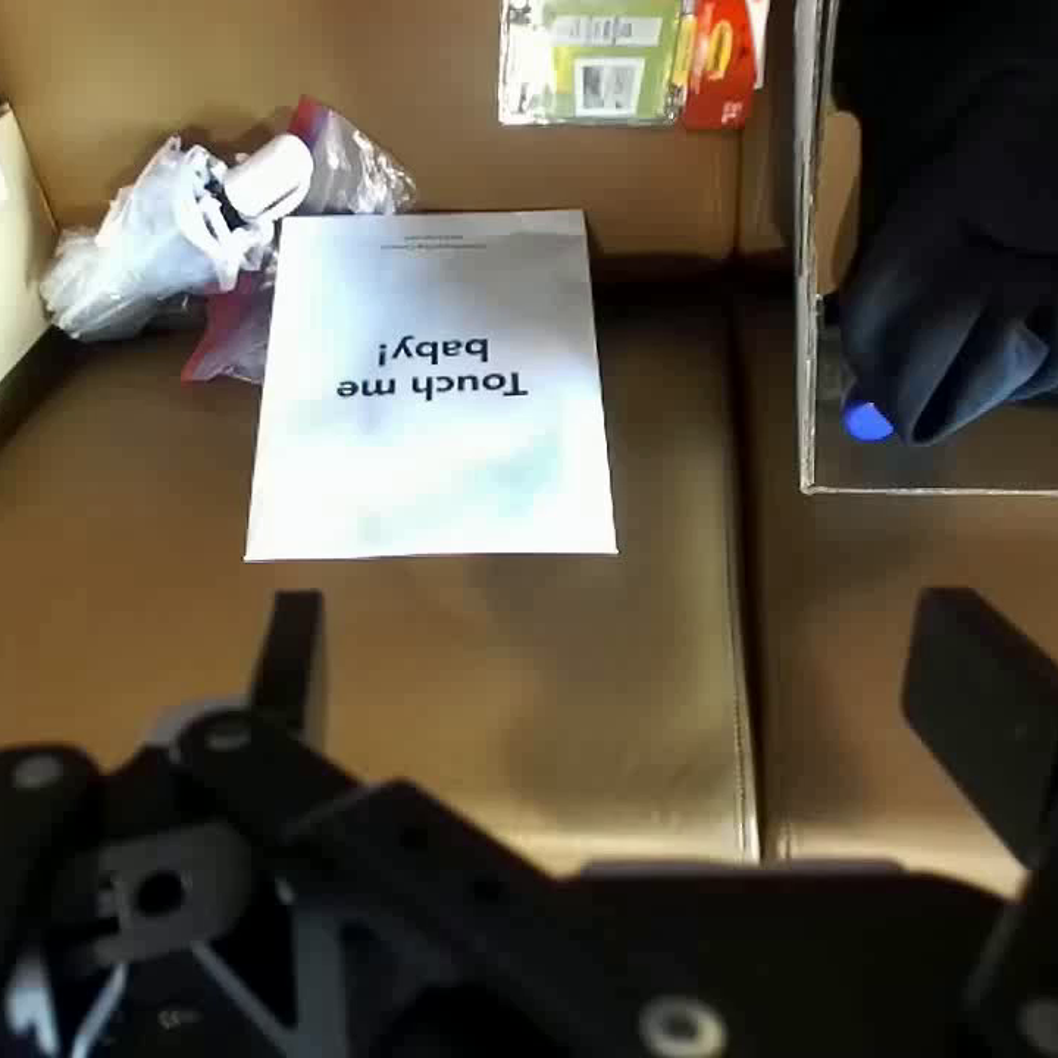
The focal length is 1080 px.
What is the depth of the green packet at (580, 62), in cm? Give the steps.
Actual span: about 11.4 cm
Edges: (500, 62), (672, 62)
Apparent span = 672 - 500 = 172 px
Distance from the camera = focal length * actual span / apparent span = 1080 * 11.4 / 172 = 71.6 cm
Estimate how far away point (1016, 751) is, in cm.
13.3
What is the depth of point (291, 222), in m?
0.822
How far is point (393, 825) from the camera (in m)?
0.094
